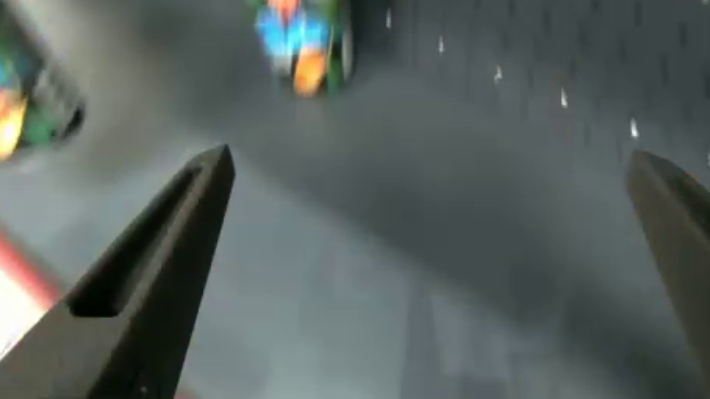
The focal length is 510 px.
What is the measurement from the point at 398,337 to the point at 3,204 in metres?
0.31

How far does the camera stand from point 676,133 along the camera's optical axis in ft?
1.09

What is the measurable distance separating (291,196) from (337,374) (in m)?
0.13

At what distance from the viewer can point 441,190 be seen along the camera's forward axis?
1.217 ft

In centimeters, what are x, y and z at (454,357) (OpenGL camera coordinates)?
(6.0, -9.5, -30.6)

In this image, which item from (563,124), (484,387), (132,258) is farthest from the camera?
(563,124)

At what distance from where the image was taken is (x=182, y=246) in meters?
0.09

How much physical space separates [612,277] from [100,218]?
0.36 meters

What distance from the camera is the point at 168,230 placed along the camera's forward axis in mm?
96

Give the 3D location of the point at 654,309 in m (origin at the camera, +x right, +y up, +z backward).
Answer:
(0.189, -0.069, -0.307)

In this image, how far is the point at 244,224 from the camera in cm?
37.0

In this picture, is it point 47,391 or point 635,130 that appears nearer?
point 47,391

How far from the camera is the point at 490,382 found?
295mm

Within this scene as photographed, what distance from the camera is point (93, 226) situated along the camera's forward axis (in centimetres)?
38.1

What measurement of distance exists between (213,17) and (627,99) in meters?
0.38

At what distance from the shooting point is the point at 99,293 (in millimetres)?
84

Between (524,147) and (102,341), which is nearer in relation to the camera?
(102,341)

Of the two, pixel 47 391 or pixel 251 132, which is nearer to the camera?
pixel 47 391

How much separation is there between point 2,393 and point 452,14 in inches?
14.27

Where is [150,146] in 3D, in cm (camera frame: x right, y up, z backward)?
(-16.1, 4.3, -41.7)

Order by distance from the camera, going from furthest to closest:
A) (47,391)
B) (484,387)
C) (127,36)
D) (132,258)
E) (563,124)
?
(127,36)
(563,124)
(484,387)
(132,258)
(47,391)

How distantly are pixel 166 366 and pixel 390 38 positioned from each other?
1.235 ft

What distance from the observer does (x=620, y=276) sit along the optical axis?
321mm
